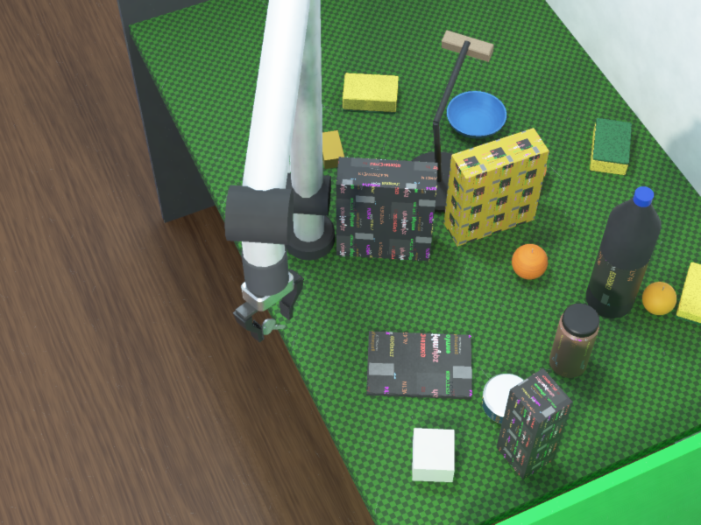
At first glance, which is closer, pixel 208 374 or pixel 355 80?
pixel 355 80

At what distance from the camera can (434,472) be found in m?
1.969

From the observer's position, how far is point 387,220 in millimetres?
2158

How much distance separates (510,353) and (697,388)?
328 millimetres

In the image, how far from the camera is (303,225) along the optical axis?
2194 millimetres

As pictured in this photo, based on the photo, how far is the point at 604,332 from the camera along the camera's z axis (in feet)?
7.104

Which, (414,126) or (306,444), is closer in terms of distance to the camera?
(414,126)

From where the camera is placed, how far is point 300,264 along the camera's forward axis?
224.8 cm

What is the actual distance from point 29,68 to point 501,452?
209.6 cm

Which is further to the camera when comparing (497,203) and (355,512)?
(355,512)

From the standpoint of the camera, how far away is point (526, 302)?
2.202 meters

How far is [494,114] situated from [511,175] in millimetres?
327

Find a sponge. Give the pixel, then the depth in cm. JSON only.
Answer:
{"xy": [611, 146], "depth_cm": 236.5}

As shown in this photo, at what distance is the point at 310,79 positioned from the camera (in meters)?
1.902

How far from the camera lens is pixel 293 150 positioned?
6.692 feet

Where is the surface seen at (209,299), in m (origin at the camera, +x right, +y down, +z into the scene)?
(-0.357, 0.094, 3.052)

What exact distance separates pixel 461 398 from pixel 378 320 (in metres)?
0.214

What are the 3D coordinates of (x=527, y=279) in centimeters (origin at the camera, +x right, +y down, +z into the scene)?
(32.7, 3.2, 223.1)
